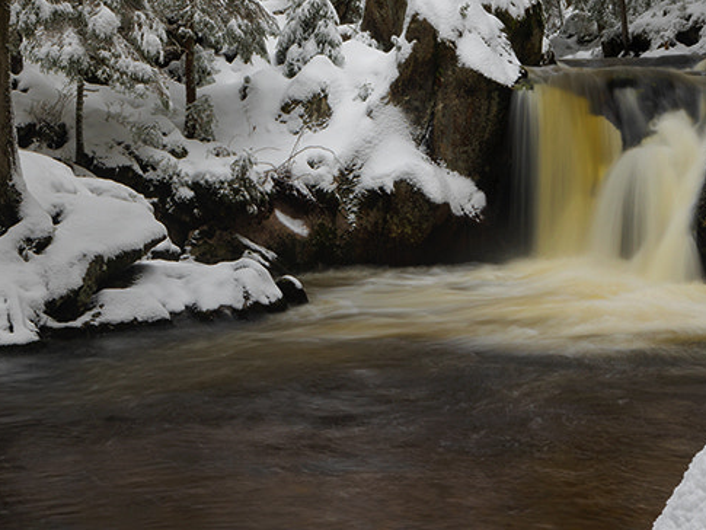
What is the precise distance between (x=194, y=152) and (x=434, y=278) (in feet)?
15.4

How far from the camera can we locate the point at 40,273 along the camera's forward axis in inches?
415

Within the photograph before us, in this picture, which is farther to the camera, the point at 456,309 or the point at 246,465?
the point at 456,309

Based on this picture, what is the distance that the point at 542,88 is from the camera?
1539cm

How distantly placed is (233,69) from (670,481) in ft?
44.2

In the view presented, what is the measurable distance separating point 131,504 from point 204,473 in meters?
0.66

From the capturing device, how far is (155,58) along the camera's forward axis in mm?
14794

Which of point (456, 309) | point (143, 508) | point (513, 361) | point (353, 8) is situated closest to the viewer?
point (143, 508)

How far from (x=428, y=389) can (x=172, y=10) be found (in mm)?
9734

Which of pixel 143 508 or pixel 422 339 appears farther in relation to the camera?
pixel 422 339

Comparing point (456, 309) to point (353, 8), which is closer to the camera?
point (456, 309)

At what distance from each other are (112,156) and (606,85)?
822 centimetres

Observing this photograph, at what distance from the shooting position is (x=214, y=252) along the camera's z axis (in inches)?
532

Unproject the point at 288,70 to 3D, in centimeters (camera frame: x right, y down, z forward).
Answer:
(-109, -353, 1686)

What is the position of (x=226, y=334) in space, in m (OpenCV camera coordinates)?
(-1.37, 0.77, 10.68)

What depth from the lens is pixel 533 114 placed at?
1528cm

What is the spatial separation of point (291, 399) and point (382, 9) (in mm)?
10477

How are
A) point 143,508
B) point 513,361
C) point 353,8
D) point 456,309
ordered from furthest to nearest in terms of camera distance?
point 353,8 → point 456,309 → point 513,361 → point 143,508

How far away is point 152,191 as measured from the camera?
15260 mm

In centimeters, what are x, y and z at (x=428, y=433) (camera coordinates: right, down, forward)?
(63, 134, 732)

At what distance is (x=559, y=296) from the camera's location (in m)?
12.3

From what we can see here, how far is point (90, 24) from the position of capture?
45.0 ft

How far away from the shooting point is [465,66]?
1538 cm
